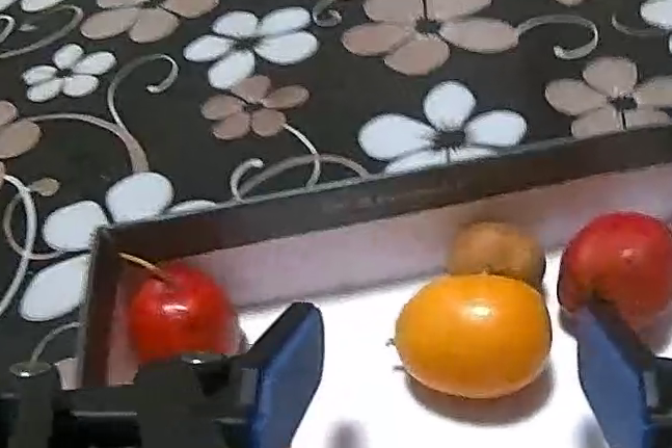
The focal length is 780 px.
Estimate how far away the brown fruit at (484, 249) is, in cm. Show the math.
True size: about 2.6 cm
Endpoints: (450, 244), (543, 259)
Size in the image = sqrt((543 - 450)^2 + (259 - 244)^2) = 94 px
Distance from the camera = focal length * true size / size in the image = 780 * 2.6 / 94 = 21.6 cm
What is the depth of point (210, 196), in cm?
26.1
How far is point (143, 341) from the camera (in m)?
0.187
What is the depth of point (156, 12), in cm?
35.4
